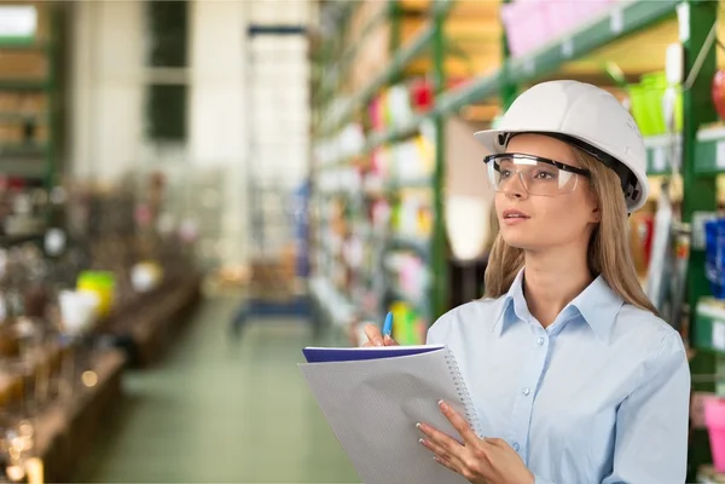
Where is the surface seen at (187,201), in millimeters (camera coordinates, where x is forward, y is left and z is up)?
(19484, 3039, 704)

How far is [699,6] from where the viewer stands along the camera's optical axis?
107 inches

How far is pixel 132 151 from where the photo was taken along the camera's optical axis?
1919 centimetres

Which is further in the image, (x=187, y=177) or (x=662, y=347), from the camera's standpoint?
(x=187, y=177)

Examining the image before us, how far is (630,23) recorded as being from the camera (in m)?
3.03

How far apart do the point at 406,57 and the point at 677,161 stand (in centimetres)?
477

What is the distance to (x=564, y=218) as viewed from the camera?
196 centimetres

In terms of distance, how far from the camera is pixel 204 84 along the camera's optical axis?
1936 centimetres

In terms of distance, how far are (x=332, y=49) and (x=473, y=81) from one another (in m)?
9.67

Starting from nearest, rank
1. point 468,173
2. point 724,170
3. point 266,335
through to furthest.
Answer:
point 724,170, point 468,173, point 266,335

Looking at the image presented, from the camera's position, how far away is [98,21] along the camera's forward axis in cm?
1914

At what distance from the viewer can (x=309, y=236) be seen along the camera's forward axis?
1683 cm

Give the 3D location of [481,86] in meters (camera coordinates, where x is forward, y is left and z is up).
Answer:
(5.00, -0.53, 0.69)

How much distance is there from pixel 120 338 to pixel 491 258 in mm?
7912

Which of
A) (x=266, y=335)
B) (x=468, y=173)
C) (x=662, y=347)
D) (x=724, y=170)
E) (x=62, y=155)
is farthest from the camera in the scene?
(x=62, y=155)

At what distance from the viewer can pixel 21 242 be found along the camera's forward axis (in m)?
8.51

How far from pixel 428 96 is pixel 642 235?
13.0ft

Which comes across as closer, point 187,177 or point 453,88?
point 453,88

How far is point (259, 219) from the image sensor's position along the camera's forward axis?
14.9 m

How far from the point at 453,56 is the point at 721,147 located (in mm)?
4386

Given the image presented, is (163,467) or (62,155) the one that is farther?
(62,155)

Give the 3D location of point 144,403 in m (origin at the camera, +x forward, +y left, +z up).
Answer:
(8.20, 1.60, -1.18)

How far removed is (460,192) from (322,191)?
10.3m
